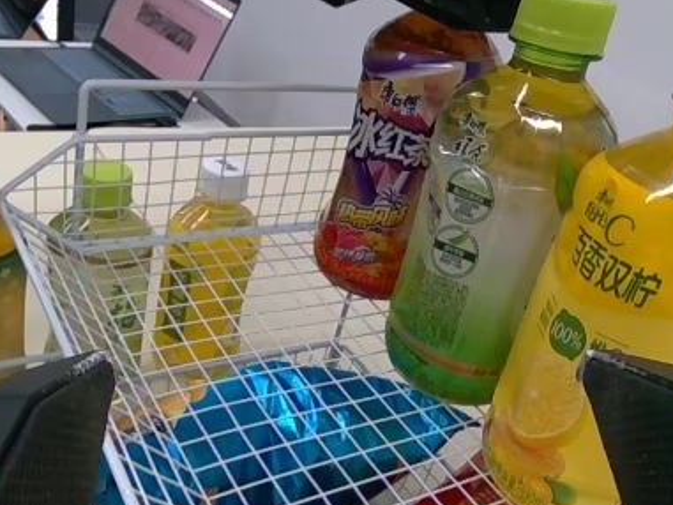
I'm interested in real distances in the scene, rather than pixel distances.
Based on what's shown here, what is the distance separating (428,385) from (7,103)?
96.3 centimetres

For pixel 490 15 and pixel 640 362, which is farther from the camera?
pixel 490 15

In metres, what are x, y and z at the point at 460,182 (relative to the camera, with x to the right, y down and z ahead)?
(0.041, -0.023, 0.234)

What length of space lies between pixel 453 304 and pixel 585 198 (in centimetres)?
6.7

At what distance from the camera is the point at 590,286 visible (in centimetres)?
19.7

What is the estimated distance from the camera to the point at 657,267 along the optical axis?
0.18 meters

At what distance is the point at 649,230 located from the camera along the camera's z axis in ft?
0.60

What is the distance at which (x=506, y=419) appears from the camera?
23.3 cm

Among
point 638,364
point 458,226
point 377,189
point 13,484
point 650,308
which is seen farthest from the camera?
point 377,189

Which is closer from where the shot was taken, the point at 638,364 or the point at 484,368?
the point at 638,364

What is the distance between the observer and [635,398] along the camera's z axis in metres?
0.09

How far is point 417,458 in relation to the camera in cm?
32.4

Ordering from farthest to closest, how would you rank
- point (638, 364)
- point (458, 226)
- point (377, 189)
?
point (377, 189), point (458, 226), point (638, 364)

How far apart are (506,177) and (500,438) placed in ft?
0.29

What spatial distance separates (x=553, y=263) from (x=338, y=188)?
122mm

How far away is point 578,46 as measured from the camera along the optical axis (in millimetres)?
218

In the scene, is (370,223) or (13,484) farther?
(370,223)

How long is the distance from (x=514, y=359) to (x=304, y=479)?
0.394ft

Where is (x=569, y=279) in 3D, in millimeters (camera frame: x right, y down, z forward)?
(67, 8, 204)

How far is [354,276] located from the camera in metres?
0.31

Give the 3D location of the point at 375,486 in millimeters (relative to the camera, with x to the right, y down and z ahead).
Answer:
(19, 112, 325)

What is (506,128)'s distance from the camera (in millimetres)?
226

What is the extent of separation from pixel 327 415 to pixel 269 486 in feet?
0.14
